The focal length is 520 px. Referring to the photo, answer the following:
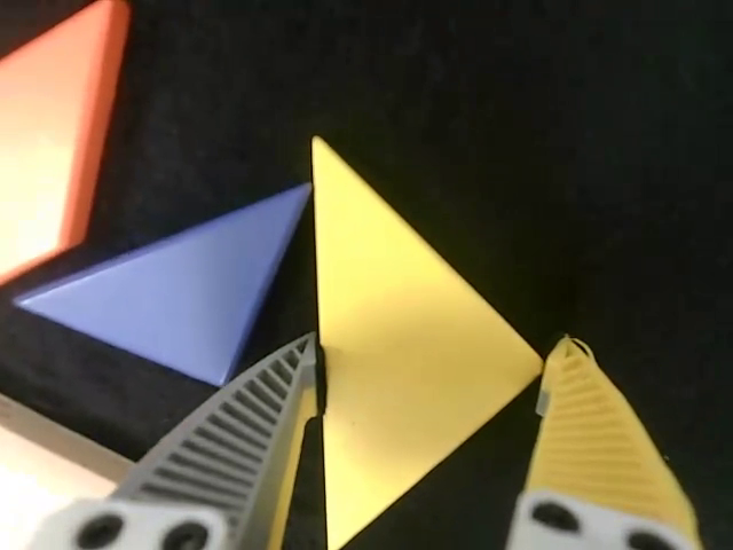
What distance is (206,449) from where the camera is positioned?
88mm

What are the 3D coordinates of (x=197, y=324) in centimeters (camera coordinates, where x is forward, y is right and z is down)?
(11.6, -3.5, 1.3)

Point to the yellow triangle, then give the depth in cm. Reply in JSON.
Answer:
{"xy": [401, 367], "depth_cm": 11.8}

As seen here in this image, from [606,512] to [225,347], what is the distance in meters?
0.080

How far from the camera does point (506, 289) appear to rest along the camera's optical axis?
11.6cm

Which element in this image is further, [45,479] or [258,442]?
[45,479]

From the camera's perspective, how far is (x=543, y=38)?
0.101m

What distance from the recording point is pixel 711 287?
115mm

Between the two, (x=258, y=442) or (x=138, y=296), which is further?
(x=138, y=296)

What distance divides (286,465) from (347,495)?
1.53 inches

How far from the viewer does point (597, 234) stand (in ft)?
0.368

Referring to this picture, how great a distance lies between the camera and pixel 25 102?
0.333ft

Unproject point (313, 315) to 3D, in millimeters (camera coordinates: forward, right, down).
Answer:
(121, -10, 11)

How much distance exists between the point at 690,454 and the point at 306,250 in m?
0.106

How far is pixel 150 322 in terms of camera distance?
11.6cm

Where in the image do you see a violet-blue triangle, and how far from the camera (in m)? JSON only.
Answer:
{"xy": [172, 297], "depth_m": 0.114}

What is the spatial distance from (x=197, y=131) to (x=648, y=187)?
0.309ft

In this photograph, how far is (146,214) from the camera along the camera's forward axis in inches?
4.41
